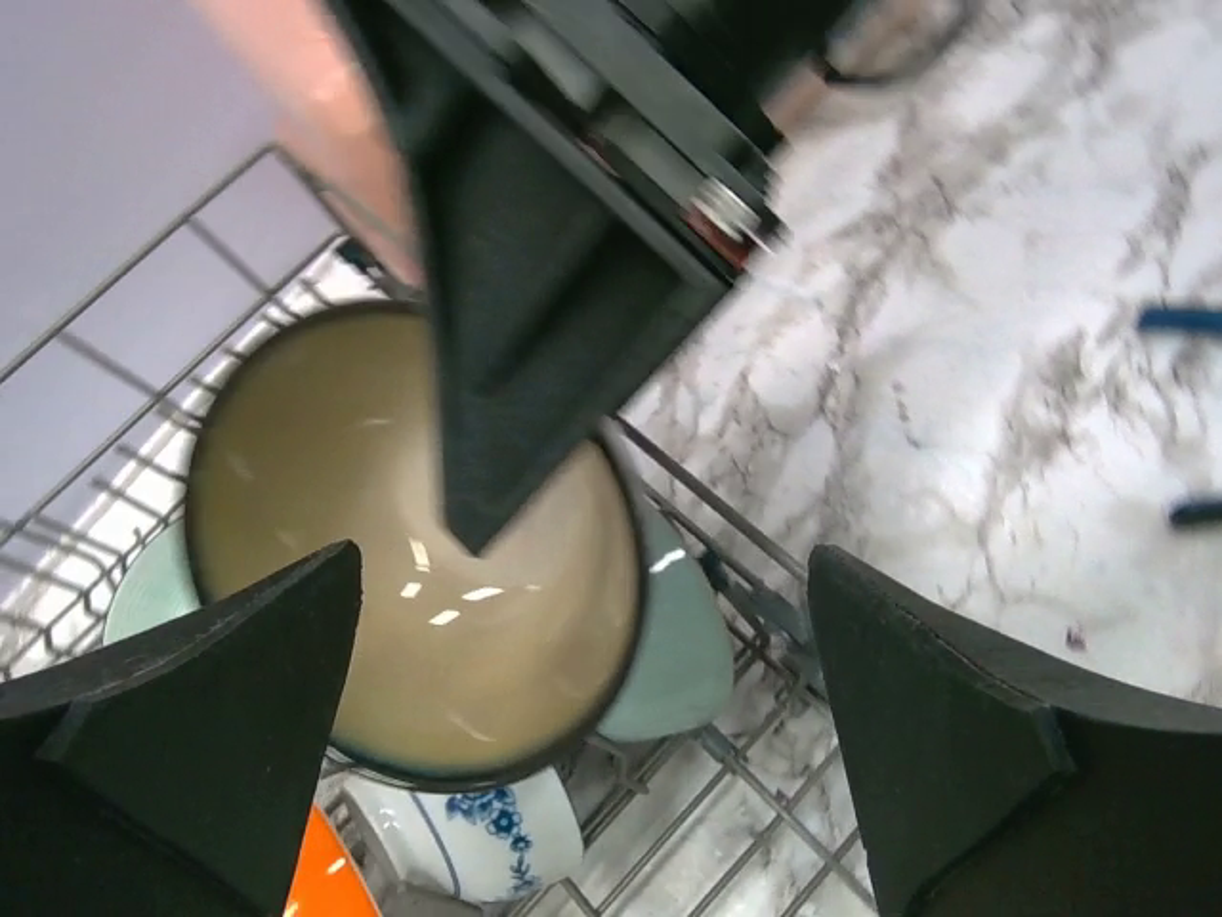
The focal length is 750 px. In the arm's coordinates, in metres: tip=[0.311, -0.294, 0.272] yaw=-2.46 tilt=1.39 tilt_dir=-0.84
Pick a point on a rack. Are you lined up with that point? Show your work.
Rack: pixel (707, 788)
Where the gripper would land if lowered straight down: (629, 617)
Gap right in the picture: about -0.016 m (as if seen from straight overhead; perspective puts the point's pixel right of the landing spot)
Gap up in the picture: about -0.017 m
Picture right, in the arm's axes = (cos(yaw), sin(yaw)) = (cos(-2.46), sin(-2.46)) = (-0.777, -0.630)
Picture up, in the arm's axes = (-sin(yaw), cos(yaw)) = (0.630, -0.777)
Move = gap right * picture right + gap up * picture up = -0.016 * (-0.777, -0.630) + (-0.017) * (0.630, -0.777) = (0.002, 0.023) m
Target = tip + move = (0.311, -0.294) + (0.002, 0.023) = (0.313, -0.271) m
Length of the move = sqrt(0.002^2 + 0.023^2) = 0.023 m
Lined up (within 0.02 m)? 0.023 >= 0.02, so no
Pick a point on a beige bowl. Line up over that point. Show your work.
Beige bowl: pixel (489, 660)
Where the gripper would land if lowered straight down: (629, 617)
Gap right in the picture: about -0.044 m
Gap up in the picture: about -0.003 m
Picture right, in the arm's axes = (cos(yaw), sin(yaw)) = (cos(-2.46), sin(-2.46)) = (-0.777, -0.630)
Picture up, in the arm's axes = (-sin(yaw), cos(yaw)) = (0.630, -0.777)
Move = gap right * picture right + gap up * picture up = -0.044 * (-0.777, -0.630) + (-0.003) * (0.630, -0.777) = (0.032, 0.030) m
Target = tip + move = (0.311, -0.294) + (0.032, 0.030) = (0.343, -0.264) m
Length of the move = sqrt(0.032^2 + 0.030^2) = 0.044 m
Lined up before the move (within 0.02 m)? 0.044 >= 0.02, so no
